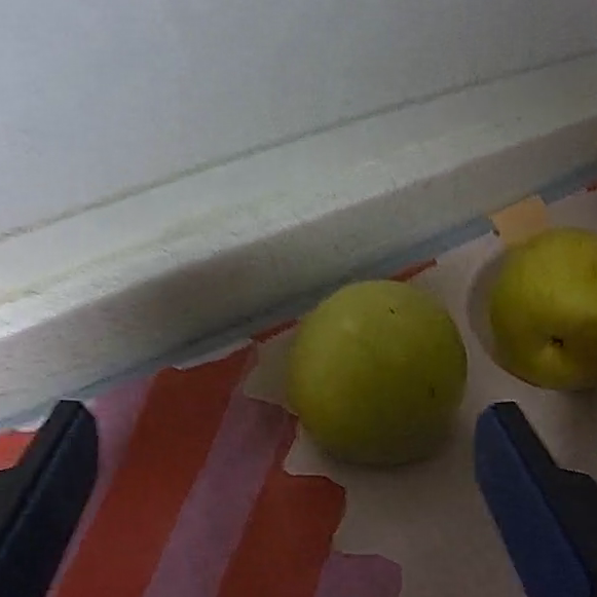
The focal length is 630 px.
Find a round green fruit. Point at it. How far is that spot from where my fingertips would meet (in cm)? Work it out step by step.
Where the fingertips would meet: pixel (285, 411), depth ≈ 13.1 cm
Round green fruit: pixel (375, 371), depth ≈ 15.0 cm
Ahead = object depth - fingertip depth = 15.0 - 13.1 = 1.9 cm
Right of the fingertips ≈ 2.2 cm
Down from the fingertips ≈ -0.5 cm
Distance = √(ahead² + right² + down²) = √(1.9² + 2.2² + (-0.5)²) = 2.9 cm
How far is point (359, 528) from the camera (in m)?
0.155
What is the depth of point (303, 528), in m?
0.156
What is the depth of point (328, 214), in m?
0.190
